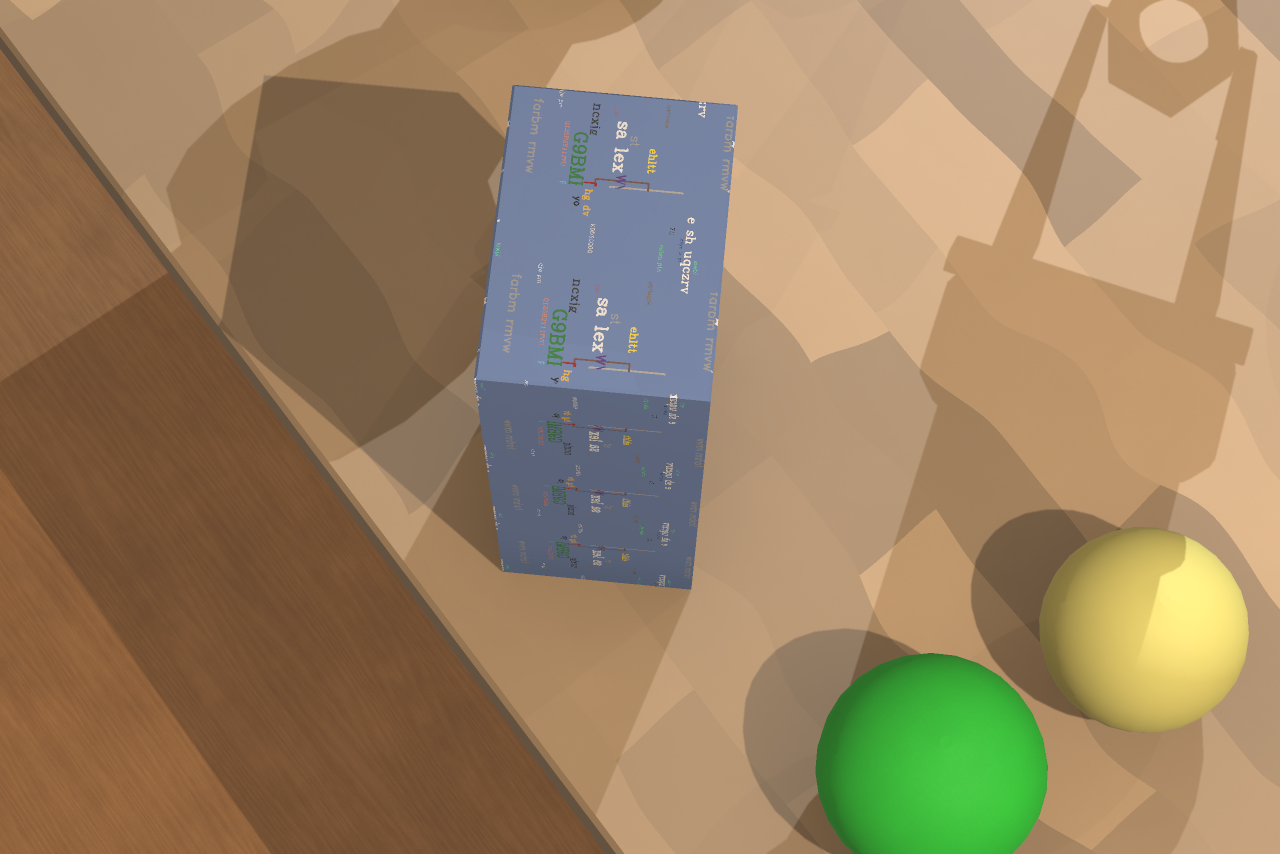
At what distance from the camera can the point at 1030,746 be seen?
725mm

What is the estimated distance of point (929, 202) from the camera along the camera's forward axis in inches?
33.76

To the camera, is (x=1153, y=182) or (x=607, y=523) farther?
(x=1153, y=182)

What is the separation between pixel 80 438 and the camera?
1482mm

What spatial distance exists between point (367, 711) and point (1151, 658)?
0.767 meters

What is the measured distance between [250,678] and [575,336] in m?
0.832

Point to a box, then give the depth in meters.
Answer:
(603, 331), 0.646 meters

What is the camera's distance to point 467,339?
0.836 metres

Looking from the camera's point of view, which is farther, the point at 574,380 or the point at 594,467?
the point at 594,467

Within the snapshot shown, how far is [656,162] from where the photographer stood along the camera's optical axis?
2.179 feet

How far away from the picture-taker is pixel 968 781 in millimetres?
710

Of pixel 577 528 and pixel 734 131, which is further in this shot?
pixel 577 528

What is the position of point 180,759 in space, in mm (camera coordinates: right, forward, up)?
(-275, 1410, -199)

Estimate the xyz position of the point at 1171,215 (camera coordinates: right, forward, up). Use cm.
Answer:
(19.3, 85.7, 7.7)

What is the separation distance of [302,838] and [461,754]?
0.106 meters

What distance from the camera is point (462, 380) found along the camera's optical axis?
32.71 inches

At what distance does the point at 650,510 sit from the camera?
2.394 feet
